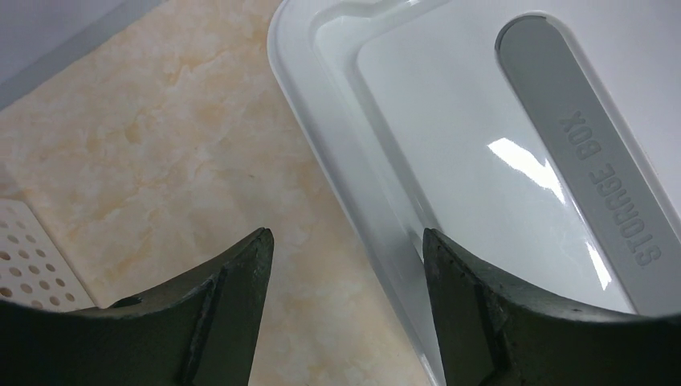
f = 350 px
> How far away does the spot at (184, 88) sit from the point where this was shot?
31.9 cm
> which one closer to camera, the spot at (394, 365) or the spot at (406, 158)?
the spot at (406, 158)
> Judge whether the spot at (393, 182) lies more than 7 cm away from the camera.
yes
